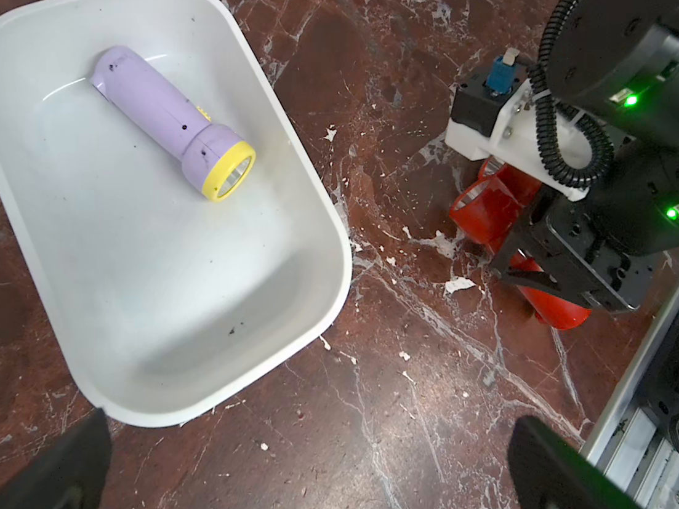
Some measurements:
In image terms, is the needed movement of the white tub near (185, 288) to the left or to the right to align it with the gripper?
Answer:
right
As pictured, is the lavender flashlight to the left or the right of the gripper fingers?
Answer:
left
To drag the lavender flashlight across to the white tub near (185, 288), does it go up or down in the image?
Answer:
down
